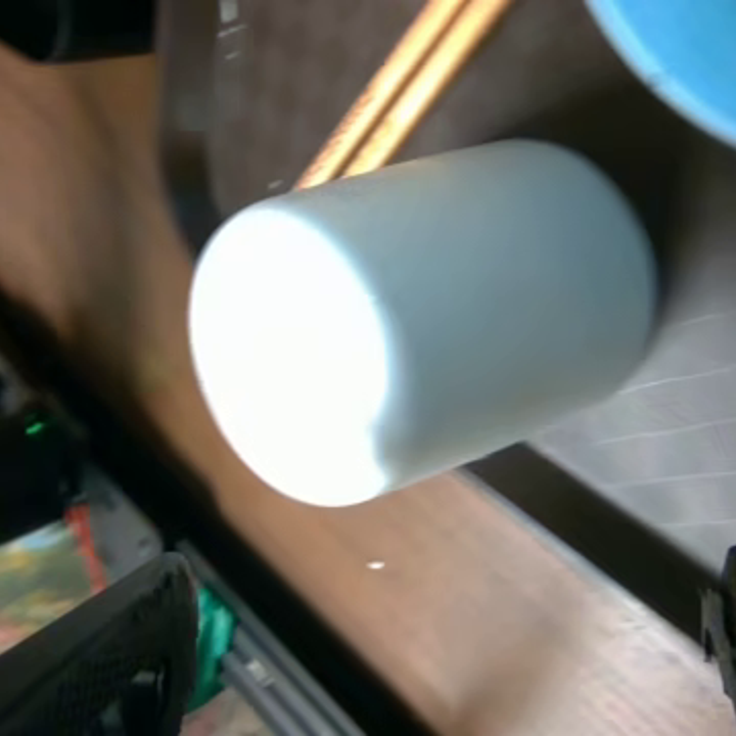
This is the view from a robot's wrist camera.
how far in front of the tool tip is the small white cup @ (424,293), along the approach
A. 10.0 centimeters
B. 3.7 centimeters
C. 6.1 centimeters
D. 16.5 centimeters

B

